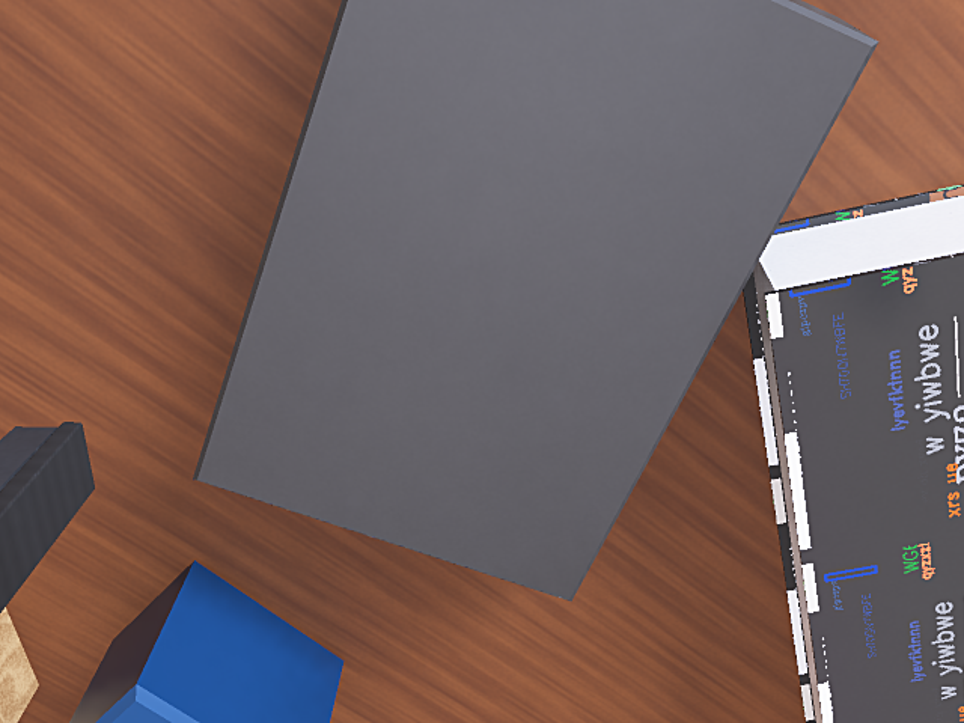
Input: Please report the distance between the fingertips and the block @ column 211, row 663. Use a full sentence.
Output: Distance from the claw tips to the block @ column 211, row 663 is estimated at 3.4 in.
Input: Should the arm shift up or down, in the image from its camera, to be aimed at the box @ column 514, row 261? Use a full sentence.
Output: To be aimed dead at the box @ column 514, row 261, I should move in my camera view up.
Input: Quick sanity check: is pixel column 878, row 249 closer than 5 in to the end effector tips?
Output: Yes
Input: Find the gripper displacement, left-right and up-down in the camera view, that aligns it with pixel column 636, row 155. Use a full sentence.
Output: Relative to where the gripper currently aims, pixel column 636, row 155 lies 0.5 in to the right and 1.2 in up.
